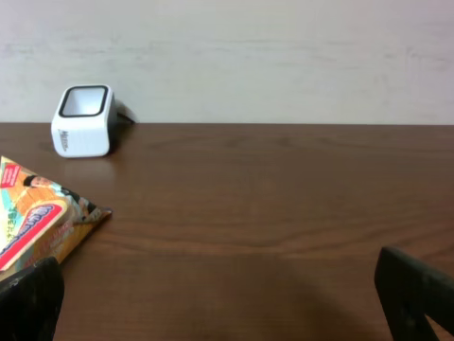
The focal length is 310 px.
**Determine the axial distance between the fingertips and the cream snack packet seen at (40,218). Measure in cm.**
16.5

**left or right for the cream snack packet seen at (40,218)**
left

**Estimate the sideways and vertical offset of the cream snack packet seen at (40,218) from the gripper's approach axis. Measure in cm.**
left 16.1, then down 8.7

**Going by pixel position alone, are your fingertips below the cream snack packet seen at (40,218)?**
yes

